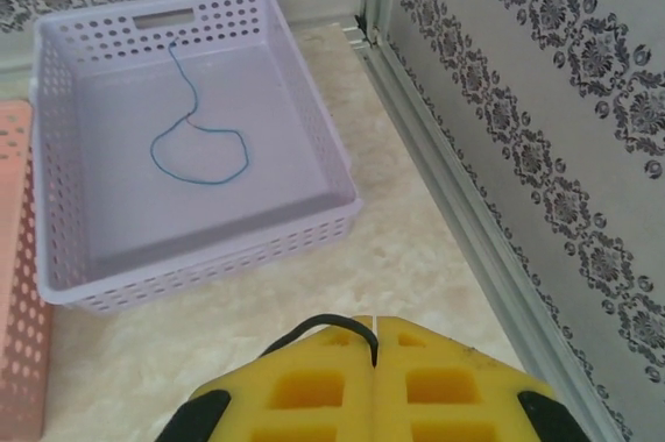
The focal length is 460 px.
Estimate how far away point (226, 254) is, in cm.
35.7
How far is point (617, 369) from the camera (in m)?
0.409
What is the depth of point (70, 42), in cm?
50.8
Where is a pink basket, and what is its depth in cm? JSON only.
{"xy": [25, 313], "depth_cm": 33.8}
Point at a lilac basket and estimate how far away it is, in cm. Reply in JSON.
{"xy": [131, 235], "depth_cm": 43.8}
